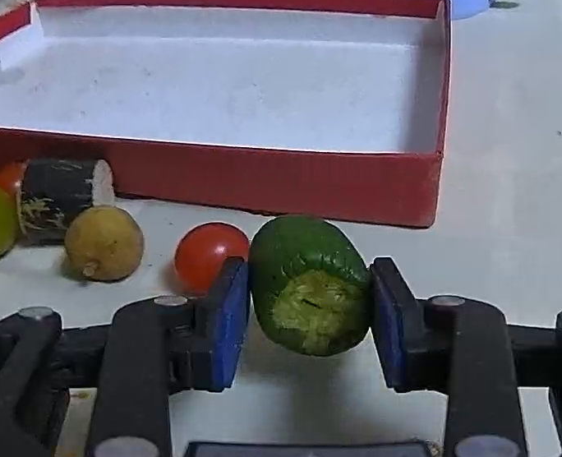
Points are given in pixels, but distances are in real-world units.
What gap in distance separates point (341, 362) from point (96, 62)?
29.4 cm

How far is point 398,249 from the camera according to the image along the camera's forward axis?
231mm

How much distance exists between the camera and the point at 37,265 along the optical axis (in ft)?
0.77

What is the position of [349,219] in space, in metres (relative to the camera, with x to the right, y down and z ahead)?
(0.027, -0.004, 0.245)

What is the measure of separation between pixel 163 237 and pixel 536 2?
366 millimetres

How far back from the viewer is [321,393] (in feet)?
0.59

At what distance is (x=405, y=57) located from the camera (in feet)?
1.18

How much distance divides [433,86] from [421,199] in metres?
0.12

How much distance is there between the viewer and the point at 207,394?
18.1cm

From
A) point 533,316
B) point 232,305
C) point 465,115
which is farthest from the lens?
point 465,115

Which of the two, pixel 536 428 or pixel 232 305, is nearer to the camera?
pixel 232 305

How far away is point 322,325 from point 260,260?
0.072ft

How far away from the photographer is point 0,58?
15.91 inches

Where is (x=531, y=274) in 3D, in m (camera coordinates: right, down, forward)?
(0.090, 0.019, 0.211)

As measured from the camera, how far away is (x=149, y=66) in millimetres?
381

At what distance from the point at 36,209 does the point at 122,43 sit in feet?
0.72

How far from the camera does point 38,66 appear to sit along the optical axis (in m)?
0.40

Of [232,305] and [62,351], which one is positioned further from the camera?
[232,305]

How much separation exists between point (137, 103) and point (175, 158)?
11.2 centimetres

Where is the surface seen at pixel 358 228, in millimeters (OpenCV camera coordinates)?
(31, 0, 243)

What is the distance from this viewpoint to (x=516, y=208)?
242 millimetres

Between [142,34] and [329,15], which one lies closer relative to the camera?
[329,15]

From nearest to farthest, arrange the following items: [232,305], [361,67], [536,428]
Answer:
[232,305], [536,428], [361,67]
